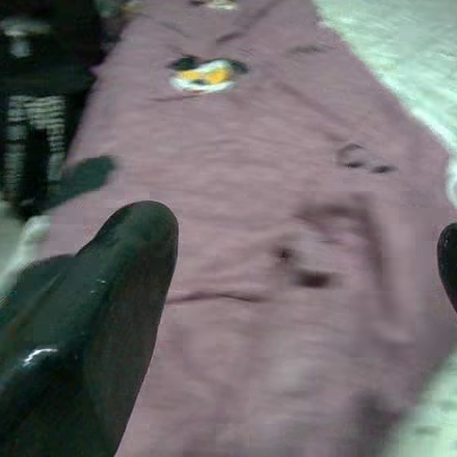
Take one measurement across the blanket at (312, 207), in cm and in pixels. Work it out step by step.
Real size ≈ 35.7 cm
Edge pixels: (57, 207), (454, 207)
Size in pixels = 454 - 57 = 397 px
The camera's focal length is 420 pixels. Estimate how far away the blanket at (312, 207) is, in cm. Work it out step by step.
Depth = focal length * real size / size in pixels = 420 * 35.7 / 397 = 37.8 cm
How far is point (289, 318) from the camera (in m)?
0.210
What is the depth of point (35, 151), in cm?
91.4
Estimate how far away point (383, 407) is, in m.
0.189
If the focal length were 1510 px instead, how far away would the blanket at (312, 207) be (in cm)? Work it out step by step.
Depth = focal length * real size / size in pixels = 1510 * 35.7 / 397 = 135.8 cm
